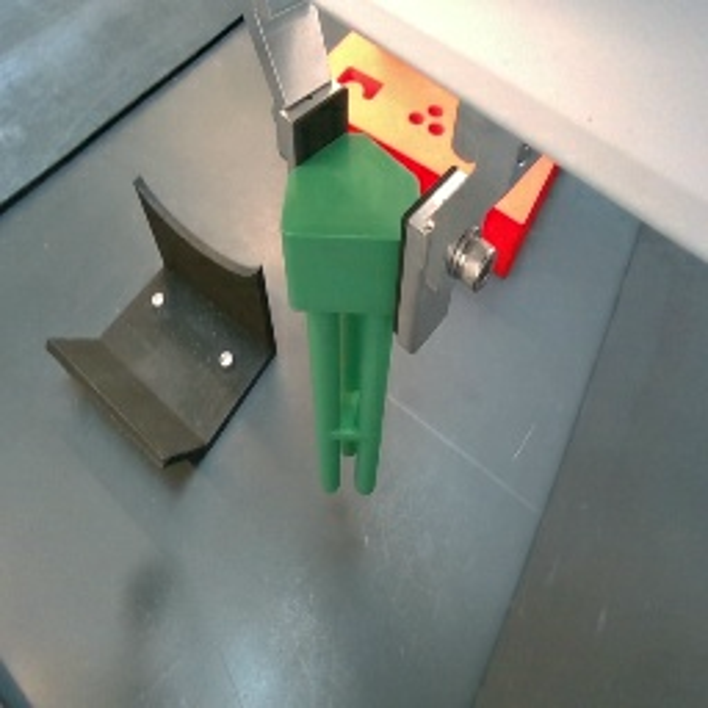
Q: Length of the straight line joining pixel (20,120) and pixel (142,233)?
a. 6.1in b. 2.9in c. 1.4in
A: a
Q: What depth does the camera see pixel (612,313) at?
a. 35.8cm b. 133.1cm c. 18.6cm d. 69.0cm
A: a
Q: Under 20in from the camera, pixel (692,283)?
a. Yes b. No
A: a
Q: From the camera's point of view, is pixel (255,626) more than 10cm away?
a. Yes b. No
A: a
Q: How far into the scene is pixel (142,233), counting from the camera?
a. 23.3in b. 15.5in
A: b
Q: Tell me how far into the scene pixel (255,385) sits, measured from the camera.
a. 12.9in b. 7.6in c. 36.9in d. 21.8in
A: a
